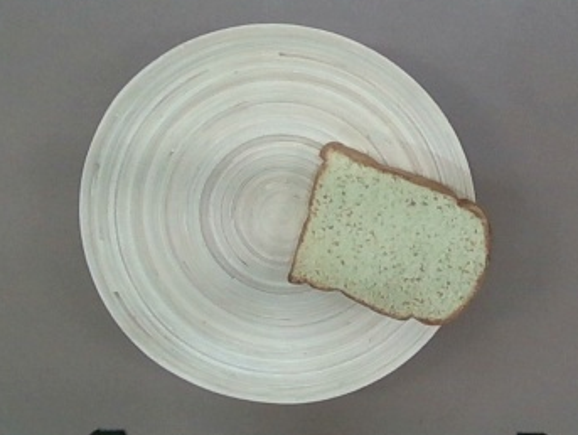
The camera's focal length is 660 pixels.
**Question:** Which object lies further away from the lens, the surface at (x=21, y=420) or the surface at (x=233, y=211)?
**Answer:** From the camera's viewpoint, the farther of the surface at (x=21, y=420) and the surface at (x=233, y=211) is the surface at (x=21, y=420).

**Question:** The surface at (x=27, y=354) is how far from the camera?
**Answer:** Seen from the camera, the surface at (x=27, y=354) lies at a depth of 59.3 cm.

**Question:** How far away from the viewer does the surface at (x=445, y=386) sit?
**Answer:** The surface at (x=445, y=386) lies at roughly 56.8 cm from the camera.

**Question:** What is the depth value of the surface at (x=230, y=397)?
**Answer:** The camera sees the surface at (x=230, y=397) at a depth of 59.2 cm.

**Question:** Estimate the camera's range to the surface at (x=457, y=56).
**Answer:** Seen from the camera, the surface at (x=457, y=56) lies at a depth of 48.4 cm.

